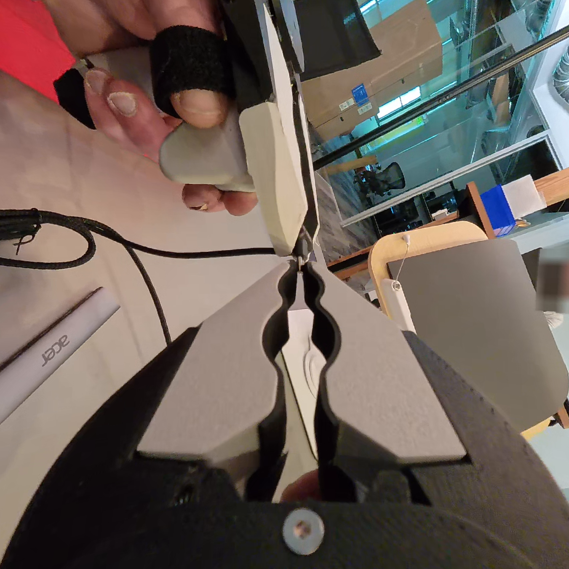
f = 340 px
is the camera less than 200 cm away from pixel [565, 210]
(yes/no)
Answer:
no
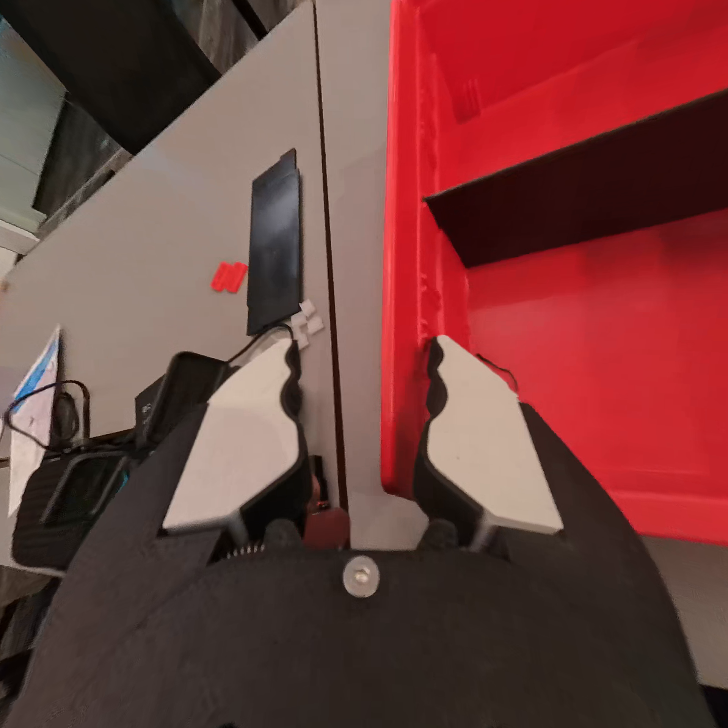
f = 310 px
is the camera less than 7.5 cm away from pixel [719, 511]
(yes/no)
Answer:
no
